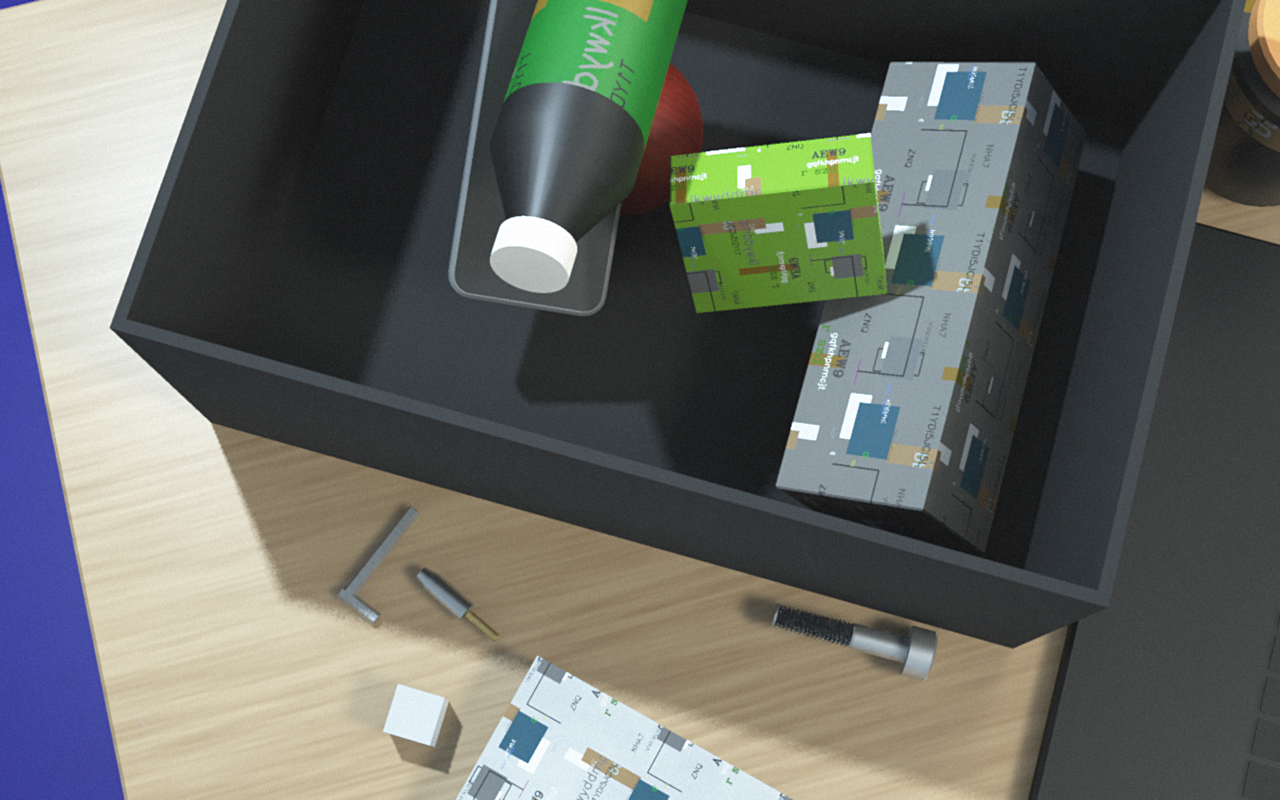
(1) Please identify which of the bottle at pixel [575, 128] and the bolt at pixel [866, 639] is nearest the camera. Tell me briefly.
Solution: The closer one is the bottle.
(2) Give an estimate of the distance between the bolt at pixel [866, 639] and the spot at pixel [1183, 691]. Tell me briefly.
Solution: Around 5.6 in, point to point.
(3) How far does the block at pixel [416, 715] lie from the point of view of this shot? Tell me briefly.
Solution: Around 31.6 in.
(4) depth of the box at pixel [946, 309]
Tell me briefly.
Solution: Approximately 30.4 in.
